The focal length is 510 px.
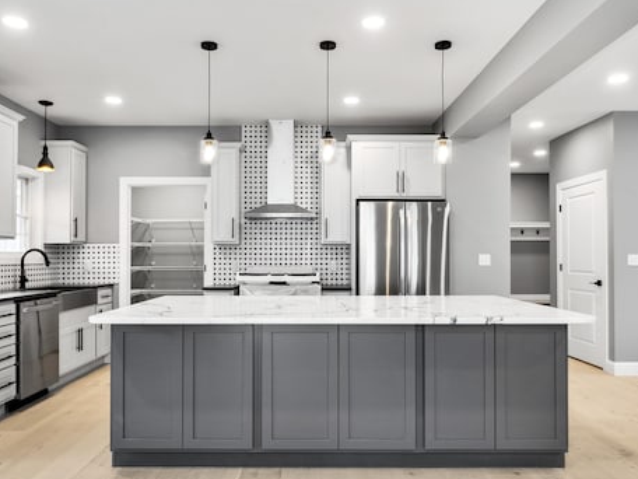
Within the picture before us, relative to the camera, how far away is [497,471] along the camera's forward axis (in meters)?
2.74

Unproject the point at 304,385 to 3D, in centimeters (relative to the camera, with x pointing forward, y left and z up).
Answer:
(276, 8, -80)

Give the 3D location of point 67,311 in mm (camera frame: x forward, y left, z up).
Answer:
(4513, 2229, -642)

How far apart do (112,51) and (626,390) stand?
5057 millimetres

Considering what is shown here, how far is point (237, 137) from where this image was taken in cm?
574

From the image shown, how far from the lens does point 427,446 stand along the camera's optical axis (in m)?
2.74

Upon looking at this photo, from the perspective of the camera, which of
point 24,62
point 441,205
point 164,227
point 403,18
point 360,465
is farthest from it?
point 164,227

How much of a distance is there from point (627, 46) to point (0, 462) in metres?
4.85

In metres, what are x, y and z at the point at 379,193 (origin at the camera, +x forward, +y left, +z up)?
(5.22, -0.61, 0.45)

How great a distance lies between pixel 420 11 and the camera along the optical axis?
10.4 ft

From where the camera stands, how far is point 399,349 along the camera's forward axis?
278cm

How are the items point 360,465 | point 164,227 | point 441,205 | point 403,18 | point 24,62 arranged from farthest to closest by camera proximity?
point 164,227 → point 441,205 → point 24,62 → point 403,18 → point 360,465

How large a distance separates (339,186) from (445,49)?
78.1 inches

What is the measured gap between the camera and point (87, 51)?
3.72m

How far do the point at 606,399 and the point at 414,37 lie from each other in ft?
10.7

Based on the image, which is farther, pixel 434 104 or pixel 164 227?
pixel 164 227

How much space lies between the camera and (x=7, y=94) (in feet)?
15.3

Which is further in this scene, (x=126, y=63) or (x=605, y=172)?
(x=605, y=172)

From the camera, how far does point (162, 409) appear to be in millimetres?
2743

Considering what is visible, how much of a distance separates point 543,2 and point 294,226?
3270 mm

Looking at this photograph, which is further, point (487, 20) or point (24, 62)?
point (24, 62)

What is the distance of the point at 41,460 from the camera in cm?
287

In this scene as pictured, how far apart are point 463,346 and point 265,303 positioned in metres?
1.24
